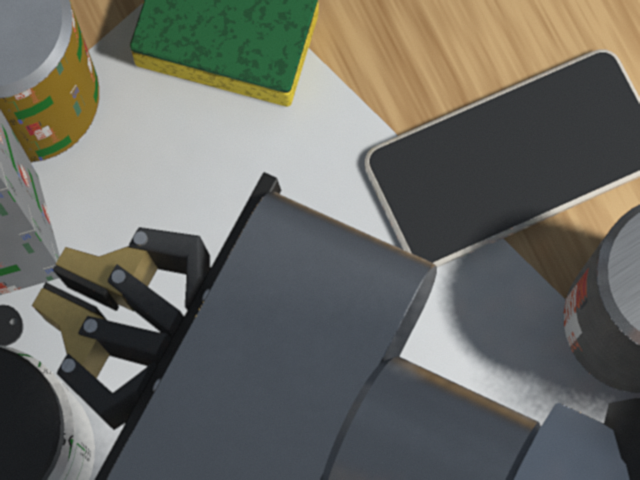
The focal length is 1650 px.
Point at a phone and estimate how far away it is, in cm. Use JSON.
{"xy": [510, 159], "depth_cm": 84.8}
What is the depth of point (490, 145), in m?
0.850
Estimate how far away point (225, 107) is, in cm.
86.3
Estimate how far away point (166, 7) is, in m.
0.845
